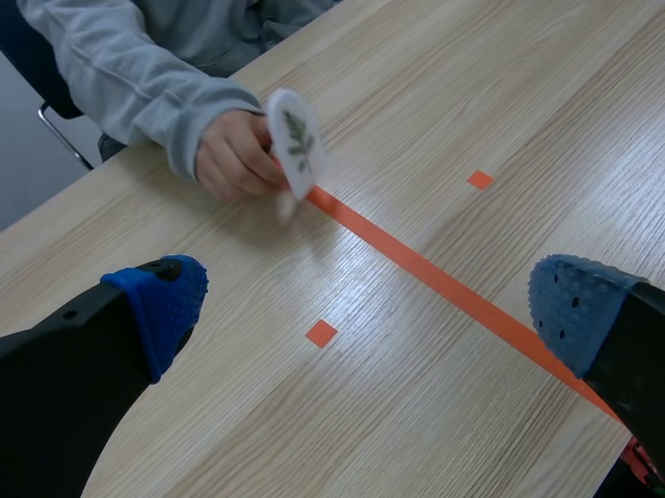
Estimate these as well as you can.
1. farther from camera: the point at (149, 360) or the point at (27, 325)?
the point at (27, 325)
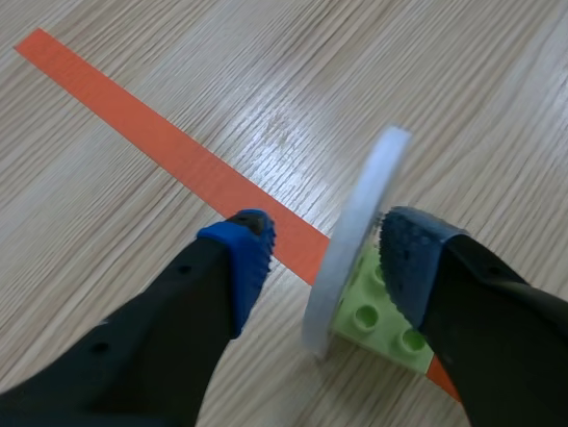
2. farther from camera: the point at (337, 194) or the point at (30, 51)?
the point at (30, 51)
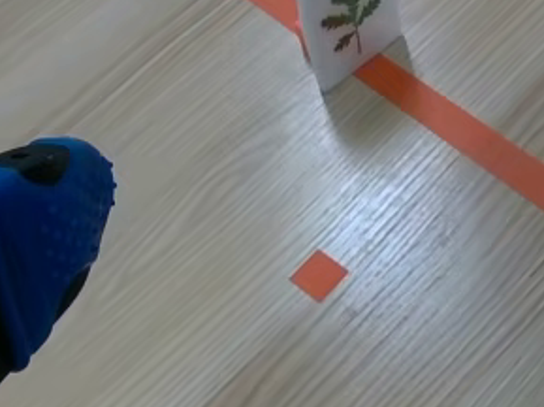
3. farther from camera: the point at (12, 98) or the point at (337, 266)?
the point at (12, 98)
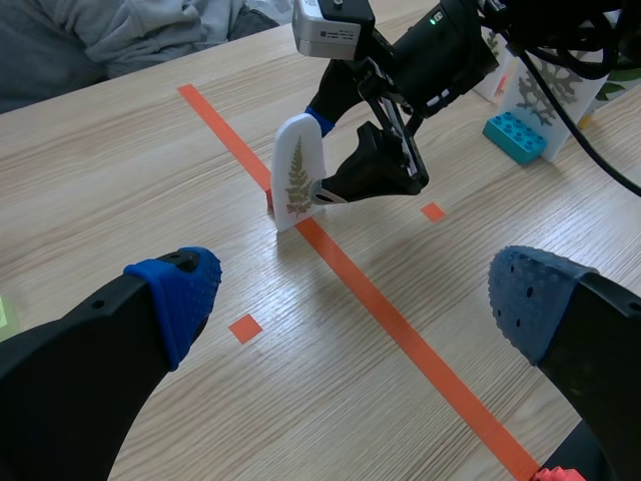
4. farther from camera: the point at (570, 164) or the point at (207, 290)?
the point at (570, 164)
